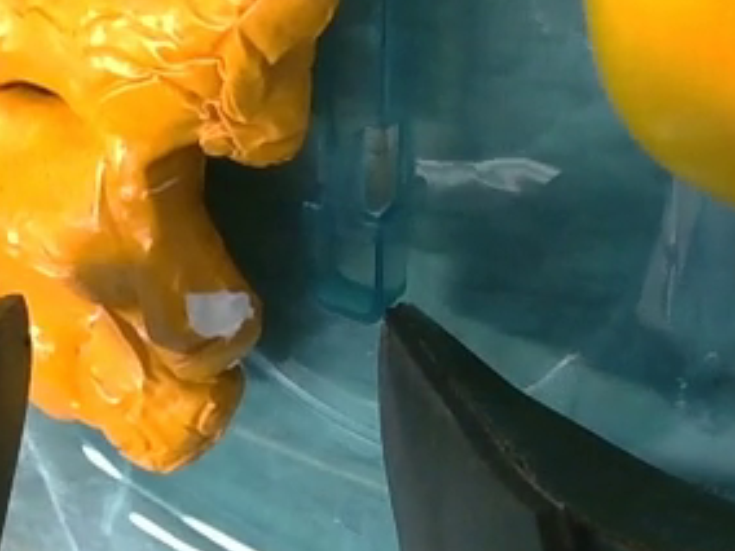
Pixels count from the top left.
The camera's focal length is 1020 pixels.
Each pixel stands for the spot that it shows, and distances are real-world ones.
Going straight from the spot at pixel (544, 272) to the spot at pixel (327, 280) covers 38 millimeters.
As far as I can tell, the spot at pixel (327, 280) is 169 millimeters from the camera.
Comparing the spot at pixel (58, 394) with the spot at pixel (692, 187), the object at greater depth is the spot at pixel (58, 394).
